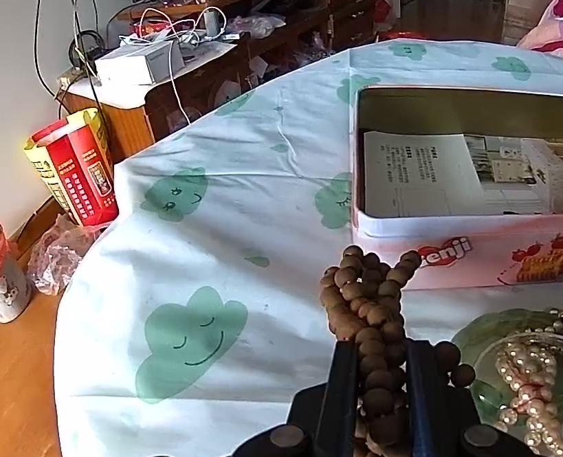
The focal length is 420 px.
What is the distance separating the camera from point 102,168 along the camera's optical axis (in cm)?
120.9

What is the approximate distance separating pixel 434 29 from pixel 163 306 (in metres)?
2.874

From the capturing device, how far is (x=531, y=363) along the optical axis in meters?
0.140

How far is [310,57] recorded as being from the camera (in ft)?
5.492

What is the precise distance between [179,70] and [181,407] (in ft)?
3.448

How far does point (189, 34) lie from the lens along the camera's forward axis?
119.0cm

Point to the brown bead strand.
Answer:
(374, 315)

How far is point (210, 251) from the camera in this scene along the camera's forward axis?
0.229m

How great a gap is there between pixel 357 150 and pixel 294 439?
0.186 m

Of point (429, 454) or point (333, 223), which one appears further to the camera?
point (333, 223)

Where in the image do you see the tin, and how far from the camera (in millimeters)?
(512, 244), 181 millimeters

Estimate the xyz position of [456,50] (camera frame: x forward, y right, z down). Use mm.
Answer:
(436, 196, -214)

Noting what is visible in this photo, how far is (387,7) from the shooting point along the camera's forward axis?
245.1 centimetres

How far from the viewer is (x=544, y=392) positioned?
127 millimetres

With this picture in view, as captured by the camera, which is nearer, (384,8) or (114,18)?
(114,18)

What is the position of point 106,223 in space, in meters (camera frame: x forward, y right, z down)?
(1.255, -0.557, -0.019)

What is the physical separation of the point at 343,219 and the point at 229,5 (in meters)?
1.332

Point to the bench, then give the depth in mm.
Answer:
[237,210], 265 mm

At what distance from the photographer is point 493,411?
133 mm

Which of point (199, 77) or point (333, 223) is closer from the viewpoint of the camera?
point (333, 223)
